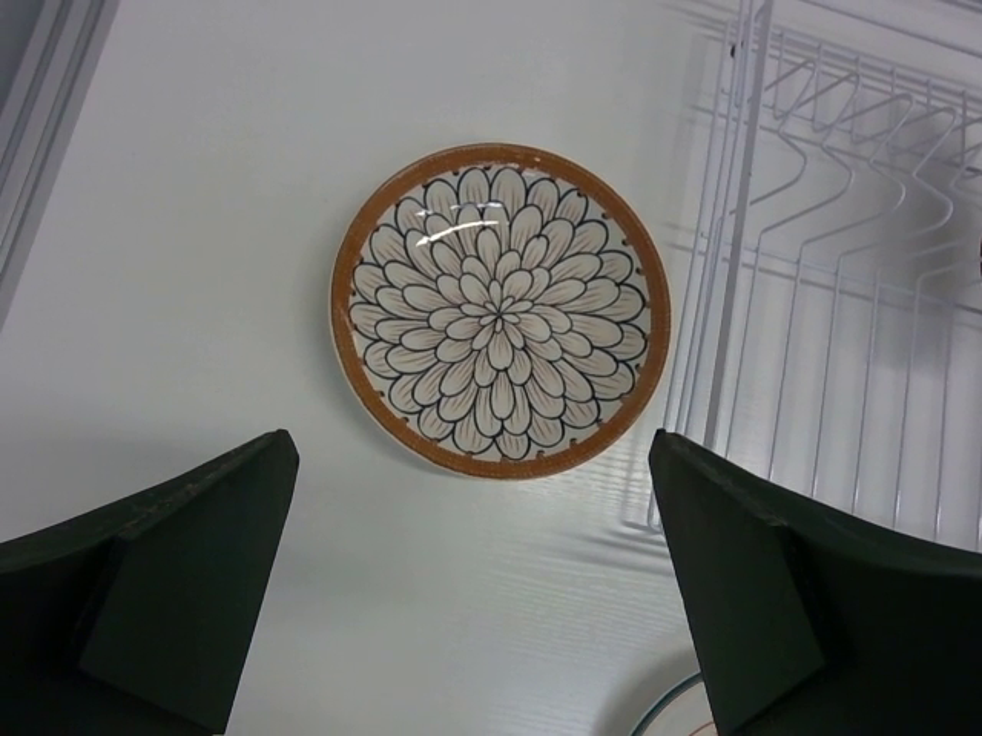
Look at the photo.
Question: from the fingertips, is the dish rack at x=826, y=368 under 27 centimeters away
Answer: no

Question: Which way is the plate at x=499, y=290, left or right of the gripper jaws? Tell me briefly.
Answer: That's right.

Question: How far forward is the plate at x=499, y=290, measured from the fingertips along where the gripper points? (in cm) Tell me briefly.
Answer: 20.4 centimeters ahead.

